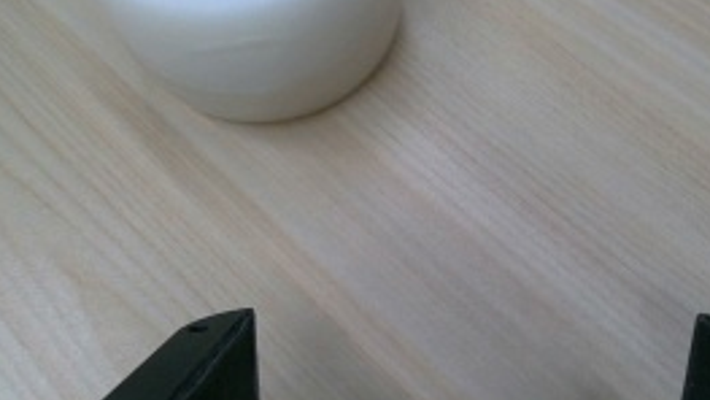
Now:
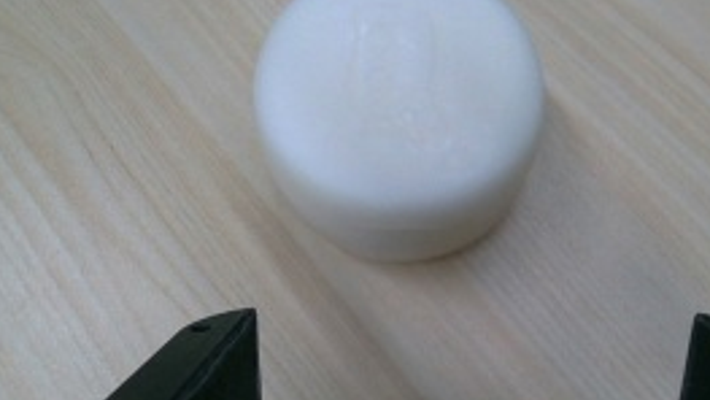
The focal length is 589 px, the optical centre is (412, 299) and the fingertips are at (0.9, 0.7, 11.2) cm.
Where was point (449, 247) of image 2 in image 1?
[325, 98]
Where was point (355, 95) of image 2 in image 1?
out of view
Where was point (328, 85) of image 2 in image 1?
out of view
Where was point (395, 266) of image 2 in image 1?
[270, 126]
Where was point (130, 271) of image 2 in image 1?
out of view
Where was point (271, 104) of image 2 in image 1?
out of view
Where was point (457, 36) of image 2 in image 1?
out of view
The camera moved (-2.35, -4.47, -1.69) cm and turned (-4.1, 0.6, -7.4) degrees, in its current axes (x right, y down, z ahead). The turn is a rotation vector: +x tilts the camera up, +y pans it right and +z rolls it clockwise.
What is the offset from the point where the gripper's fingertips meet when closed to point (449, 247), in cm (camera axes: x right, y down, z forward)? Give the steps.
Match in image 1: (325, 98)
Lens distortion: small
Corrected for the turn = (325, 98) rotated by (4.1, -0.6, 7.4) degrees = (346, 39)
Parallax in y = 39 − 247 = -208 px
Pixels from centre = 39 − 299 = -260 px
Depth = (focal length × move down − pixels from centre × move ahead) ÷ parallax = (589 × (-4.47) − (-260) × (-1.69)) ÷ (-208) = (-2632.83 − 439.4) ÷ (-208) = -3072.23 ÷ (-208) = 14.8 cm
Right of the camera = (x − centre x) × depth ÷ focal length = (449 − 412) × 14.8 ÷ 589 = 0.9 cm
Down from the camera = (y − centre y) × depth ÷ focal length = (247 − 299) × 14.8 ÷ 589 = -1.3 cm
From the fingertips = (right, down, depth) − fingertips = (0.9, -1.3, 14.8) − (0.9, 0.7, 11.2) = (0.0, -2.0, 3.6) cm
Is that point where the fingertips would close? no
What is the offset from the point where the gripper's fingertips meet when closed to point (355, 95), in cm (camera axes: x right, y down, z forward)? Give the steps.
Match in image 1: out of view, so can't triangulate
Depth by eye ≈ 12.1 cm
Right of the camera = (x − centre x) × depth ÷ focal length = (355 − 412) × 12.1 ÷ 589 = -1.2 cm
Down from the camera = (y − centre y) × depth ÷ focal length = (95 − 299) × 12.1 ÷ 589 = -4.2 cm
From the fingertips = (right, down, depth) − fingertips = (-1.2, -4.2, 12.1) − (0.9, 0.7, 11.2) = (-2.1, -4.9, 0.9) cm
Is that point where the fingertips would close? no
